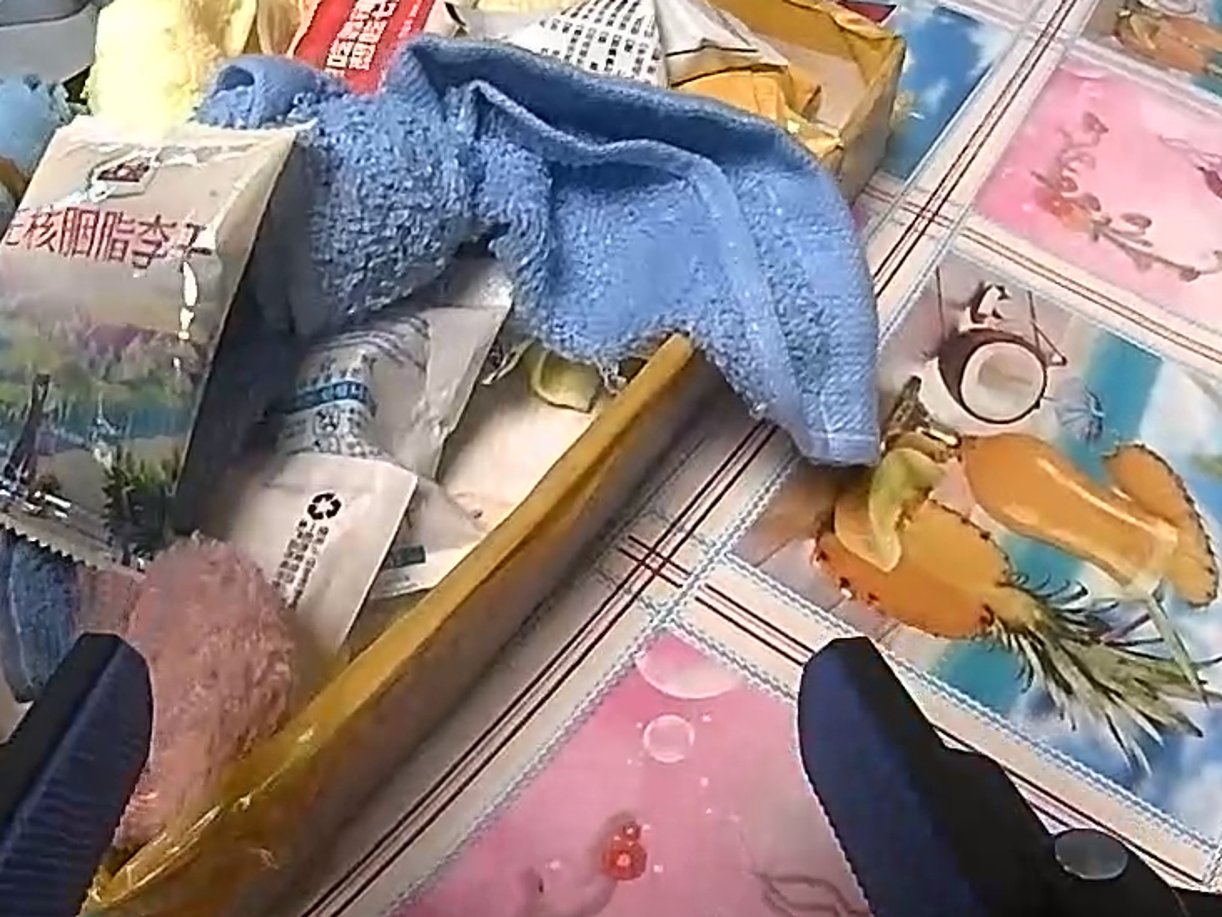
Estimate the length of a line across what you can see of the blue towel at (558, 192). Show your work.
Actual size ≈ 5.9 cm
Edge pixels: (521, 337), (589, 72)
Size in pixels = √((589 − 521)² + (337 − 72)²) = 274 px
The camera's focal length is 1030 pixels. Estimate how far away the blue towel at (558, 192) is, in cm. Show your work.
Depth = focal length × actual size ÷ size in pixels = 1030 × 5.9 ÷ 274 = 22.2 cm
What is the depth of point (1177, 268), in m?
0.257
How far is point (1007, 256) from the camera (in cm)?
26.7
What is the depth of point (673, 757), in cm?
18.3
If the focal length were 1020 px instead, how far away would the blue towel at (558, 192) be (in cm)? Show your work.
Depth = focal length × actual size ÷ size in pixels = 1020 × 5.9 ÷ 274 = 22.0 cm
